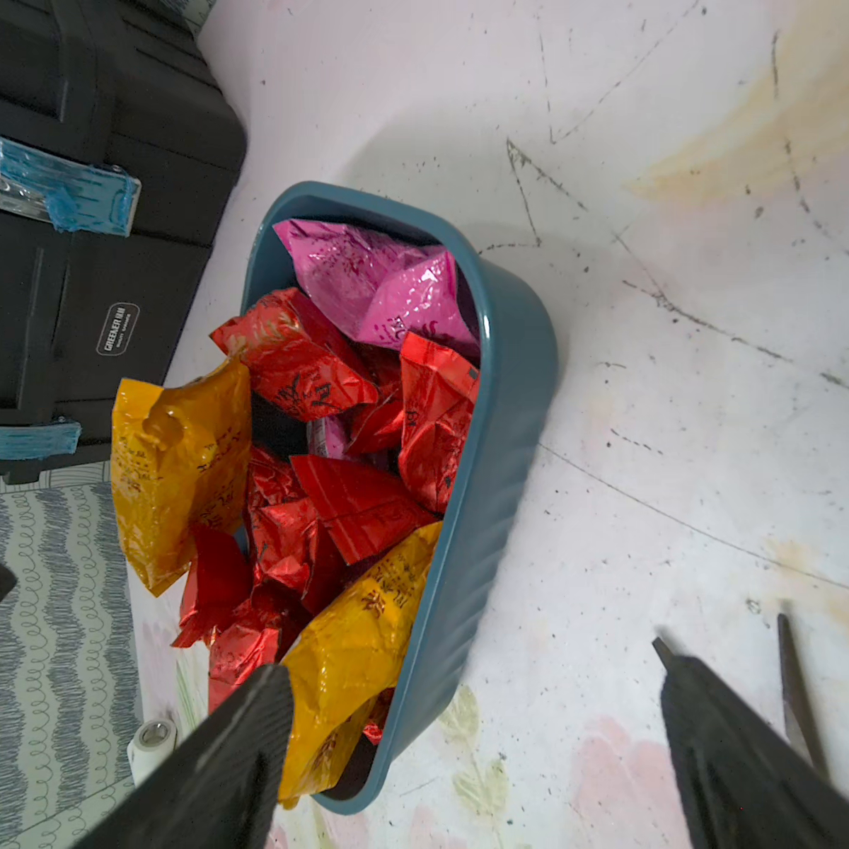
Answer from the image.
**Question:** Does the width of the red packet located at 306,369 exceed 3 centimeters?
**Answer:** Yes.

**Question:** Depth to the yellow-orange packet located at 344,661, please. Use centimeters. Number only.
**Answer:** 17.7

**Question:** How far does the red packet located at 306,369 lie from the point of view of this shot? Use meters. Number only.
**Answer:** 0.216

